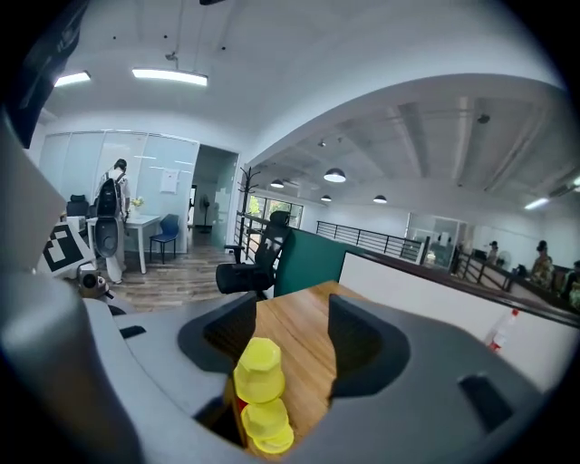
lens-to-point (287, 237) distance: 4.2 ft
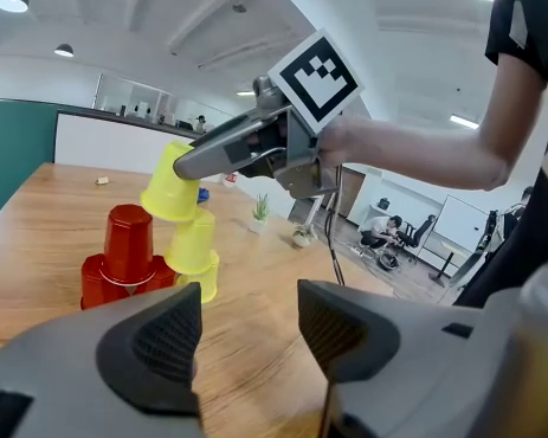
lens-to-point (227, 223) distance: 1.9 ft
